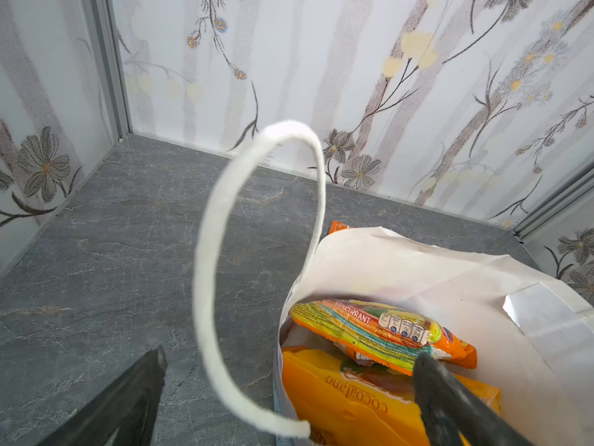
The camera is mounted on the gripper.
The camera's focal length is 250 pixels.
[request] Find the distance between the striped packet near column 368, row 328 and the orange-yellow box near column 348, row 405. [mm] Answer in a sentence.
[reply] Measured point to point, the striped packet near column 368, row 328 and the orange-yellow box near column 348, row 405 are 62 mm apart.
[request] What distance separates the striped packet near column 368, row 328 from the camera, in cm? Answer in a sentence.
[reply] The striped packet near column 368, row 328 appears at a camera distance of 20.6 cm.
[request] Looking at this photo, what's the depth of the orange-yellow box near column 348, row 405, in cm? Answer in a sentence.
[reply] The z-distance from the camera to the orange-yellow box near column 348, row 405 is 15.6 cm.
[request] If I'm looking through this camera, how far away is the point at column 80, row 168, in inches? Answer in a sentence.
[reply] The point at column 80, row 168 sits 18.5 in from the camera.
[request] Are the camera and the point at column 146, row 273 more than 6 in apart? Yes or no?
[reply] yes
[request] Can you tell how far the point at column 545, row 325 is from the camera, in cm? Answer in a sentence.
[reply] Along the camera's viewing axis, the point at column 545, row 325 is 20.6 cm out.
